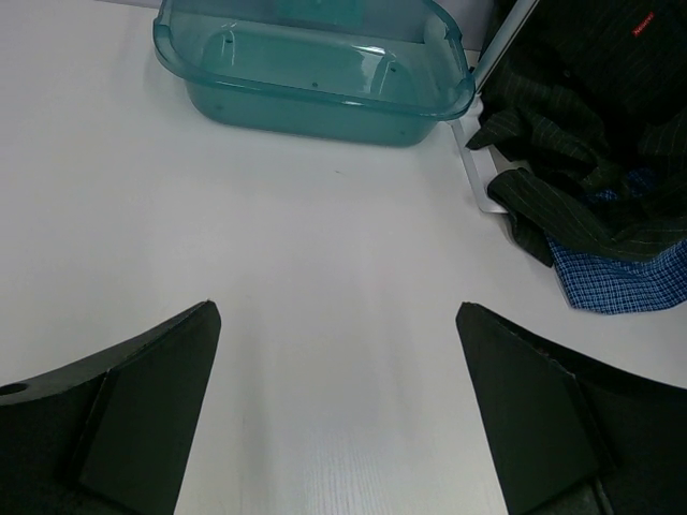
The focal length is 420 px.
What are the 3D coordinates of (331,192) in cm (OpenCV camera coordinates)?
(-1.6, -7.9, 47.9)

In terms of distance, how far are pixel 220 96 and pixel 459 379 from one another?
0.376 m

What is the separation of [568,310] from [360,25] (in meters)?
0.480

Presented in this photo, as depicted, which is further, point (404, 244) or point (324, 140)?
point (324, 140)

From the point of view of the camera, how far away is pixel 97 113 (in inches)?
18.11

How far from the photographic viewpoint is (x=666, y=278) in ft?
1.637

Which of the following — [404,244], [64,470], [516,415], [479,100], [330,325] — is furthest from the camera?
[479,100]

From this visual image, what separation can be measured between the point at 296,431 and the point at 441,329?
174 mm

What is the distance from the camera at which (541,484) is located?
0.090 m

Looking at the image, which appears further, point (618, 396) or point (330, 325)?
point (330, 325)

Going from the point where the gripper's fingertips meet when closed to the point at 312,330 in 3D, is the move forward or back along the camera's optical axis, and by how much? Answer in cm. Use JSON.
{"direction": "forward", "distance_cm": 24.6}

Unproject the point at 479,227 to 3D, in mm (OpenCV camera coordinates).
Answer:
(161, -40, 502)

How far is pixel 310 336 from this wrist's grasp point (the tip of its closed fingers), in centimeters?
24.9

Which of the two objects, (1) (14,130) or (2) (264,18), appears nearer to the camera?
(1) (14,130)

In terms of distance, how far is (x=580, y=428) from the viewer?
0.076 metres

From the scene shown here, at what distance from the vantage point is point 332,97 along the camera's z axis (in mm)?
431

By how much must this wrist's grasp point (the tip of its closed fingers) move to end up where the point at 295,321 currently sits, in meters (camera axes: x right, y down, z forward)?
(-0.045, 0.037, 0.246)

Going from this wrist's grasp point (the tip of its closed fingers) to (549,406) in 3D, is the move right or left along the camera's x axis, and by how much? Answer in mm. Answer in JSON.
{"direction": "right", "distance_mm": 44}

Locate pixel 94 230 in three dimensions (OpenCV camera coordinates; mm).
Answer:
(-238, -30, 395)

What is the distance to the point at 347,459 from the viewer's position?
347 millimetres

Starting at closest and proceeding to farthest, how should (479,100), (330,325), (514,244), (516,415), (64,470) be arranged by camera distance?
(64,470) < (516,415) < (330,325) < (514,244) < (479,100)

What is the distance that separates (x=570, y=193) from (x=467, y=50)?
1.214 ft

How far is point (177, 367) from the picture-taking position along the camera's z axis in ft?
0.368

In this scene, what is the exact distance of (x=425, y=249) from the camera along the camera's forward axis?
1.540ft

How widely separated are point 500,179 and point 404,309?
195mm

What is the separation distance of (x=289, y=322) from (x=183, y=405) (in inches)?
10.97

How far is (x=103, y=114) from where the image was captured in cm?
46.1
